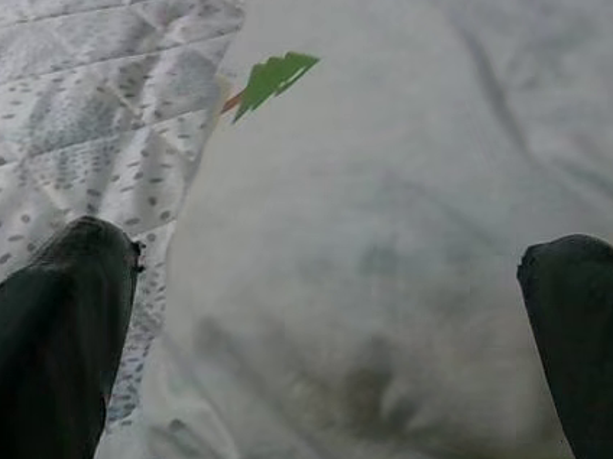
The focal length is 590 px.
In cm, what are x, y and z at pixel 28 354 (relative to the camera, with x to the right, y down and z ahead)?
(-3.0, 1.4, 6.2)

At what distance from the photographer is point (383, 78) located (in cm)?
22.4

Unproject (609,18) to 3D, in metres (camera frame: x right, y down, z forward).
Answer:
(0.105, -0.074, 0.208)

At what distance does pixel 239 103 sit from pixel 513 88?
12.4cm

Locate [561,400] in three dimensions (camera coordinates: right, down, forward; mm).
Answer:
(40, 27, 93)

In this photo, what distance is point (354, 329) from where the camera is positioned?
0.190 m

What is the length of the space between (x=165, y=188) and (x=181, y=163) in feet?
0.093

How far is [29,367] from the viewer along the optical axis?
0.203 ft

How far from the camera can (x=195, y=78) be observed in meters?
0.493

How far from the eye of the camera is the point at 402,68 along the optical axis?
223 millimetres

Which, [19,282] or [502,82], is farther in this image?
[502,82]

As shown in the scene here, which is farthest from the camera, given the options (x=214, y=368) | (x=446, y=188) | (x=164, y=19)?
(x=164, y=19)

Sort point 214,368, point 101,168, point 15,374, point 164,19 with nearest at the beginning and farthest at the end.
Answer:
1. point 15,374
2. point 214,368
3. point 101,168
4. point 164,19

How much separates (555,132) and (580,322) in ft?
0.388

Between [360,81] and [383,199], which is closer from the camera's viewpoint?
[383,199]

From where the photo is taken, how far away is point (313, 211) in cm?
20.7

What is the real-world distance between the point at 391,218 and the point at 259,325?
0.196ft

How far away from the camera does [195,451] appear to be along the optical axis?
22.5 centimetres

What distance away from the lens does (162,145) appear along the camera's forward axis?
41.6cm

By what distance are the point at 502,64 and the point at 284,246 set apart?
0.328 ft

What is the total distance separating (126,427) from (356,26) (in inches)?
7.79

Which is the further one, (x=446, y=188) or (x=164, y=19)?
(x=164, y=19)

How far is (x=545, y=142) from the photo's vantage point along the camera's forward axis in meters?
0.188
